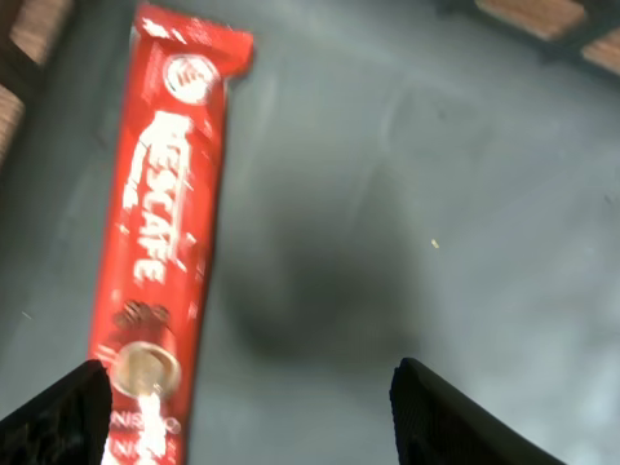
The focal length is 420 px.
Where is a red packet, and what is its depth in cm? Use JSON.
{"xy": [191, 52], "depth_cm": 12.2}
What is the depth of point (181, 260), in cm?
11.9
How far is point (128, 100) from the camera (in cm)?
11.9
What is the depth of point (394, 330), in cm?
13.3
